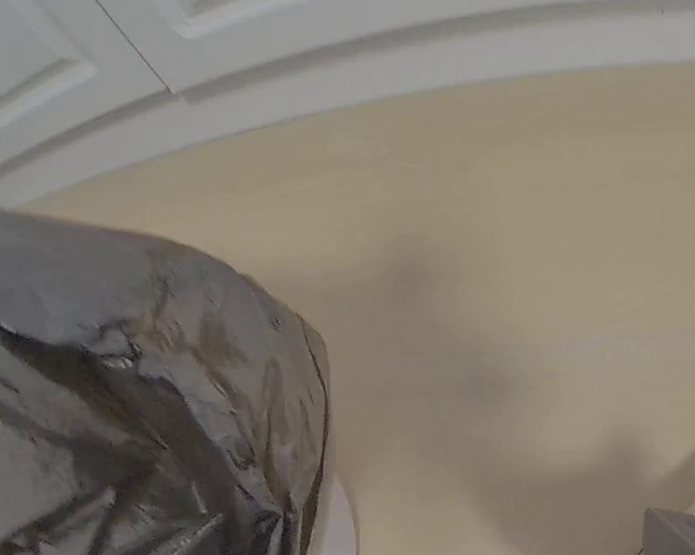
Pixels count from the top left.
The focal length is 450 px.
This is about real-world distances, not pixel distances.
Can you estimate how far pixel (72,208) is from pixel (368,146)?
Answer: 40.1 centimeters
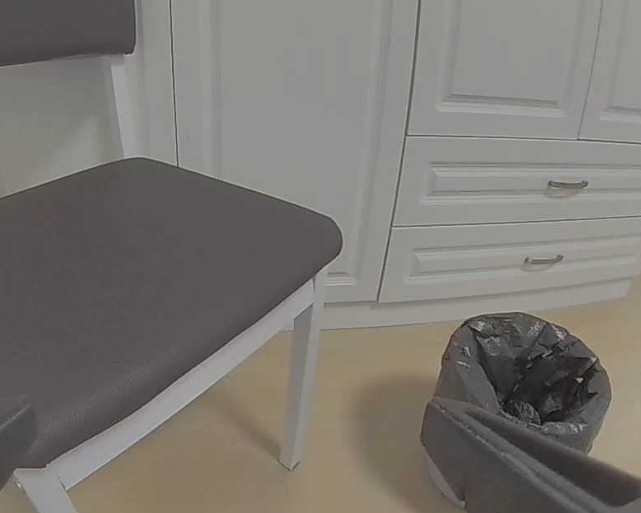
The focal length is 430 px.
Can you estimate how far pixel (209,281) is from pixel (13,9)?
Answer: 40.4 centimeters
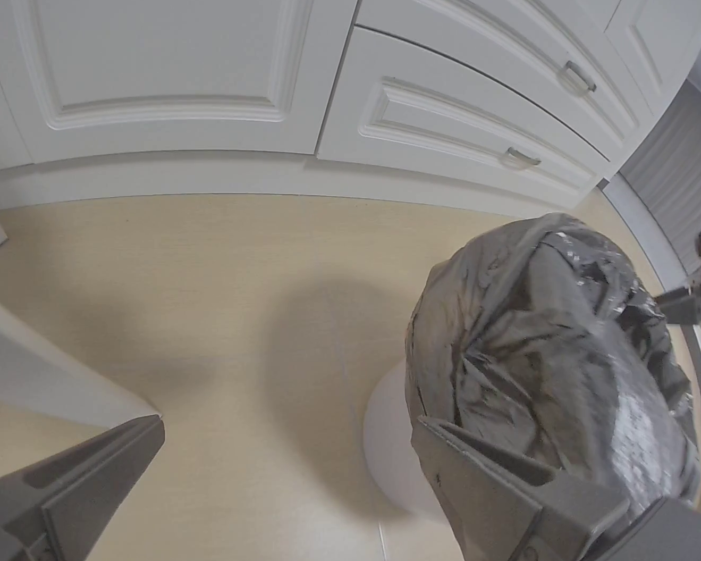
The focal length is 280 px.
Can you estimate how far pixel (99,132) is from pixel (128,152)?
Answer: 4.6 centimeters
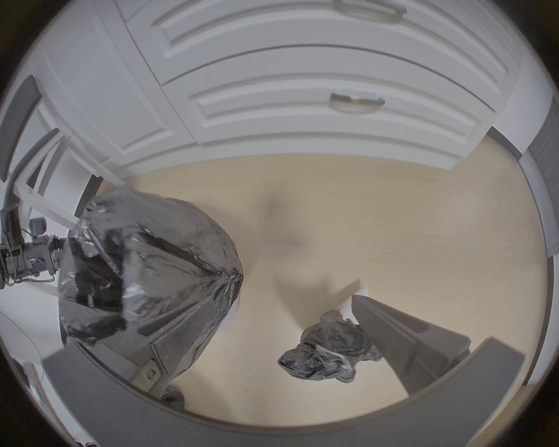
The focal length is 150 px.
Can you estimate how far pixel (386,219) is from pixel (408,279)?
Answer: 14.1 centimeters
